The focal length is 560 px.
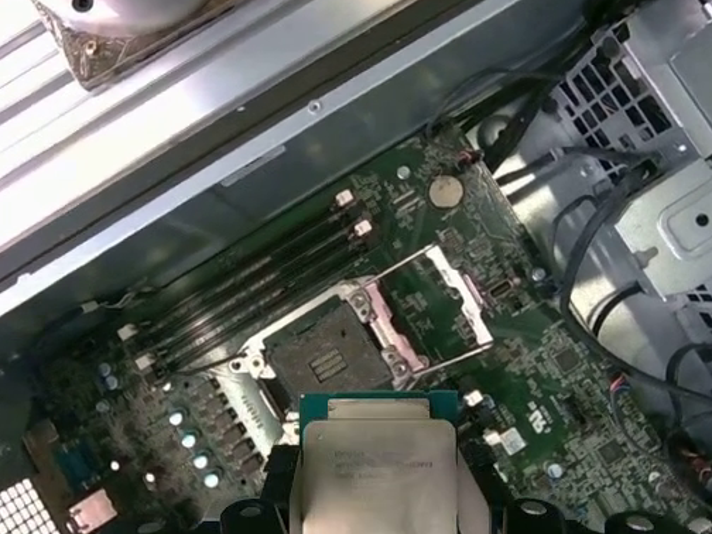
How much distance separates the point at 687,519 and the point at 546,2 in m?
0.297

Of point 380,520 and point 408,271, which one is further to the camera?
point 408,271

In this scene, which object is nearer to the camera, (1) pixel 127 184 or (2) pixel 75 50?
(1) pixel 127 184

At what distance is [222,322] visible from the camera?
33.4 centimetres

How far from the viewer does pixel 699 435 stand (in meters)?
0.326

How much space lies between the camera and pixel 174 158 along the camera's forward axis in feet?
0.620

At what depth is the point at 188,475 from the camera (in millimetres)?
330

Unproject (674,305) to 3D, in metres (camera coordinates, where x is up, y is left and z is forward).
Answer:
(-0.024, -0.197, 0.349)

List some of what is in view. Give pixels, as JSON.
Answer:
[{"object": "cpu cover", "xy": [473, 308]}]

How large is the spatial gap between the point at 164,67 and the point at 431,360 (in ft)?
0.845

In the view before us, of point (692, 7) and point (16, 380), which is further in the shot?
point (16, 380)

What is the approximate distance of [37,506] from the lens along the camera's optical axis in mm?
290

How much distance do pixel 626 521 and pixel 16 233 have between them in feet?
1.232

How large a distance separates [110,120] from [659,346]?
378 mm

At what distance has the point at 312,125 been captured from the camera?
0.628 feet

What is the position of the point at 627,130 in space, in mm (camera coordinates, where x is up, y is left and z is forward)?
(73, -146, 299)

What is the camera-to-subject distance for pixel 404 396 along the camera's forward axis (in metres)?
0.168

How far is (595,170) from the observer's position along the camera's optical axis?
1.139 ft
